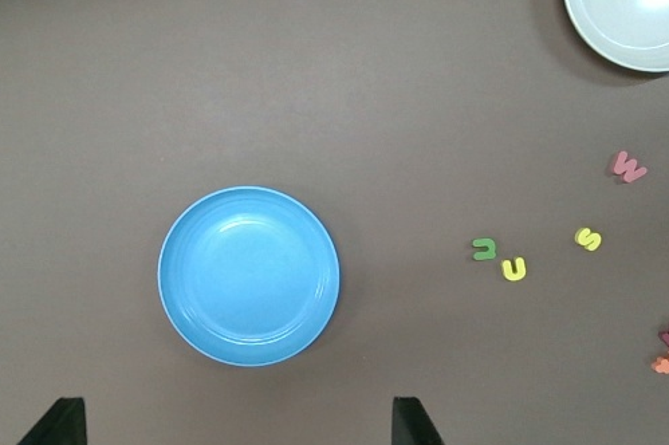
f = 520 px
What's the blue plate's width?
~0.195 metres

Say the depth of the blue plate.
~0.581 metres

